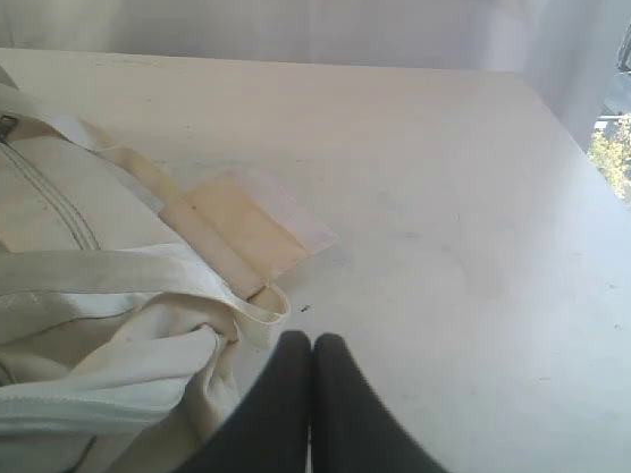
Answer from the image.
1. Range to pixel (378, 120)?
roughly 57.1 centimetres
2. Range to pixel (414, 359)?
roughly 32.5 centimetres
3. Range to pixel (83, 417)?
roughly 14.4 centimetres
4. Range to pixel (249, 328)?
roughly 26.1 centimetres
